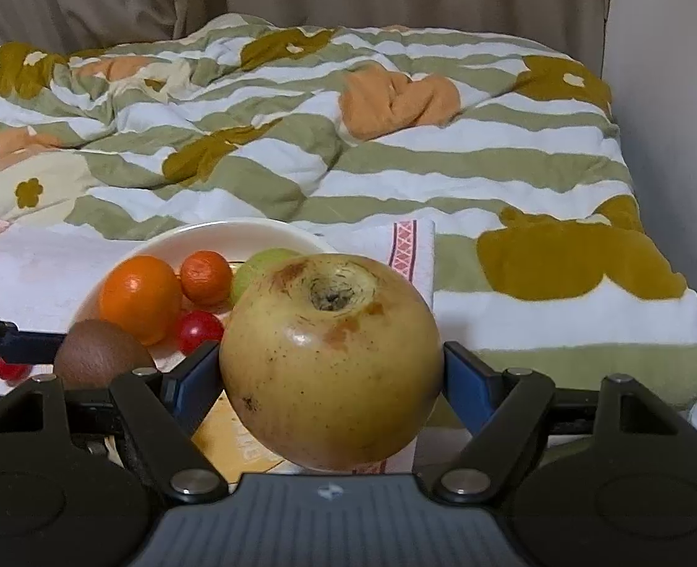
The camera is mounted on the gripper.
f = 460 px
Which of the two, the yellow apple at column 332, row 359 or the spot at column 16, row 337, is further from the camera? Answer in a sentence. Ranking the yellow apple at column 332, row 359 and the spot at column 16, row 337 by depth, the farther comes out as the spot at column 16, row 337.
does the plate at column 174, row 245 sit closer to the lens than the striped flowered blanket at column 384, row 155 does Yes
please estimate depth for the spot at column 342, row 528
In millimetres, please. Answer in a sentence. From the viewpoint of this photo, the spot at column 342, row 528 is 52 mm away.
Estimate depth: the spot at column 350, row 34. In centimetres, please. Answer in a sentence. The distance between the lens and the spot at column 350, row 34 is 100.0 cm.
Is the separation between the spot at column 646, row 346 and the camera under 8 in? No
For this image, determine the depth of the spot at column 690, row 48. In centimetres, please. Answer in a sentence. The depth of the spot at column 690, row 48 is 55.9 cm.
